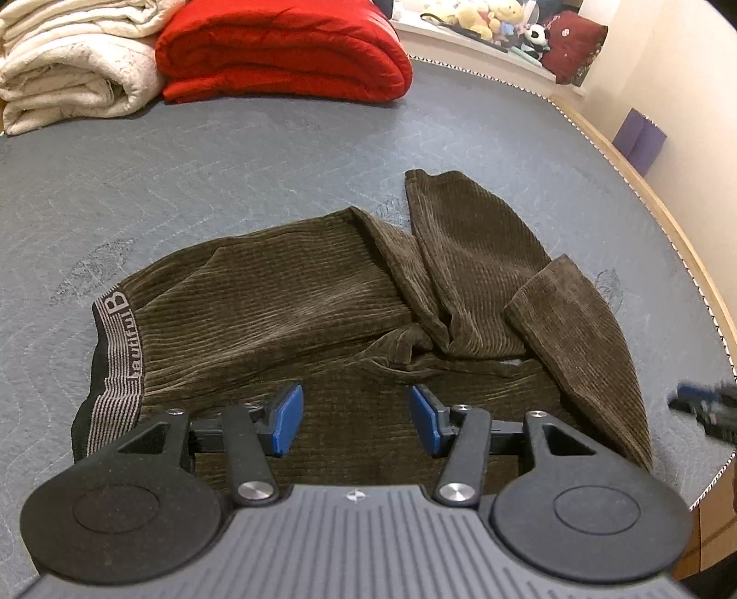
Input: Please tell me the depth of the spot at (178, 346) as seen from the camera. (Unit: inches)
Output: 12.4
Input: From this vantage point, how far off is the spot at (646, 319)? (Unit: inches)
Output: 20.0
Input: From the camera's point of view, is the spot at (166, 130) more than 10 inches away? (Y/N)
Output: Y
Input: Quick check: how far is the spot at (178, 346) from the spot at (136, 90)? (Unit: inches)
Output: 27.1
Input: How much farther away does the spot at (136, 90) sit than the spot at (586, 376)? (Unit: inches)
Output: 7.4
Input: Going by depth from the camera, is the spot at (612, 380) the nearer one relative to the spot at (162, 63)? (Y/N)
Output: Y
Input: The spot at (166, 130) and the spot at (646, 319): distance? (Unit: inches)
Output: 41.2
